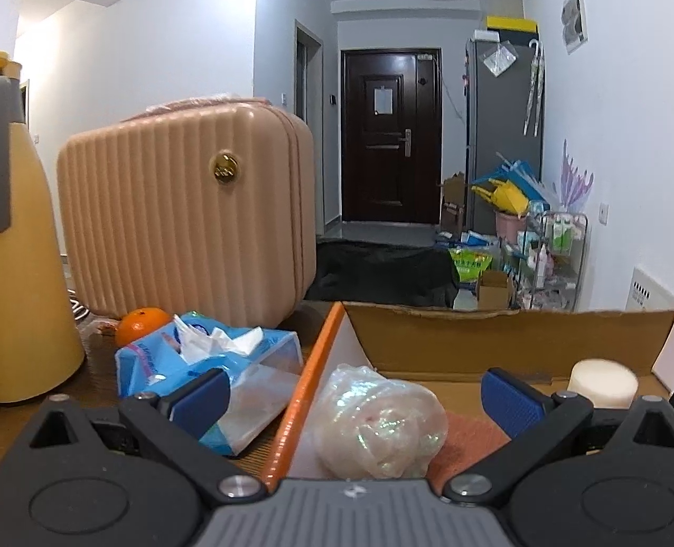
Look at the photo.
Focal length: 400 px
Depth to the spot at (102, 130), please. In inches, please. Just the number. 14.1
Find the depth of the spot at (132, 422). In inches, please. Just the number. 3.1
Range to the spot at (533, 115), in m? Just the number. 2.391
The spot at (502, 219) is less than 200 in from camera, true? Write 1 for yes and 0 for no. 1
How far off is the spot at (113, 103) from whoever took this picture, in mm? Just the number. 2634
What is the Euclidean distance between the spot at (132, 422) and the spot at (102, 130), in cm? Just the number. 39.9
